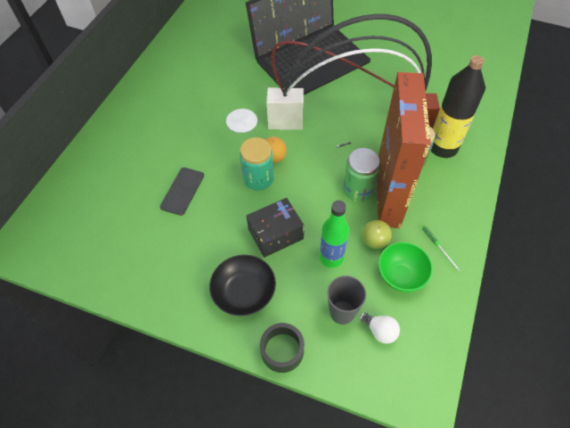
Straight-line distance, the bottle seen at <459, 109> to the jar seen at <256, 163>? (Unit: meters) 0.52
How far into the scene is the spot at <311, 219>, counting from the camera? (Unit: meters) 1.28
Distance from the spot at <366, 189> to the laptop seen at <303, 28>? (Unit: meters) 0.66
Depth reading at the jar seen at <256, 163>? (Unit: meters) 1.23
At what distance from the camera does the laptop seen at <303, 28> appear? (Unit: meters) 1.60
